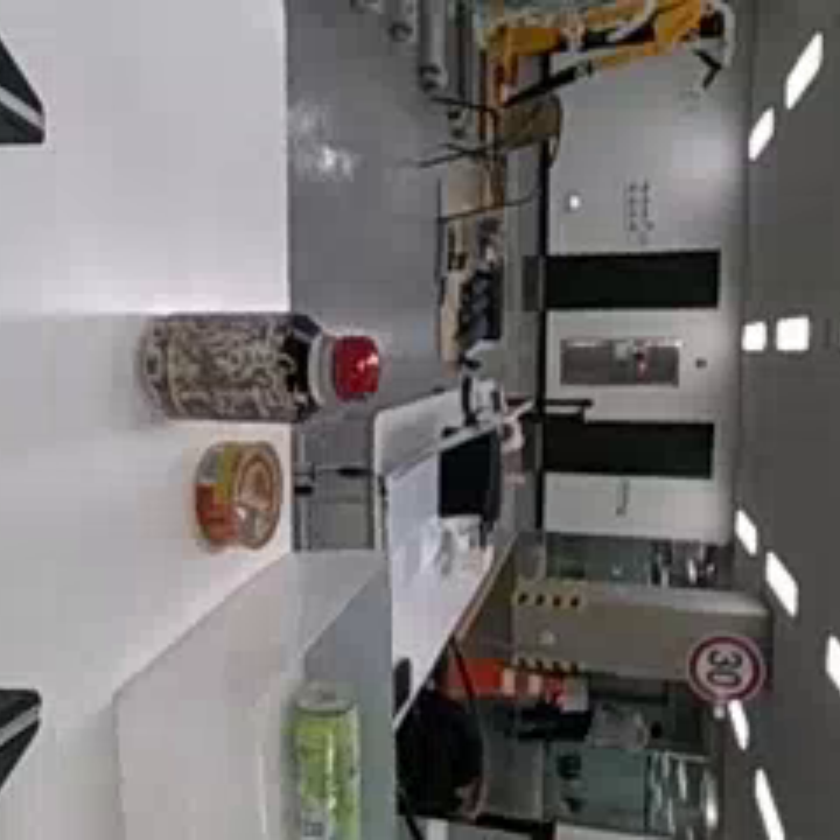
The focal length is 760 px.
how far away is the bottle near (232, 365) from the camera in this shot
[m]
0.418 m
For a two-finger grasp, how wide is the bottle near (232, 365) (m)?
0.061 m
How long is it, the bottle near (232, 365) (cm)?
13.8 cm
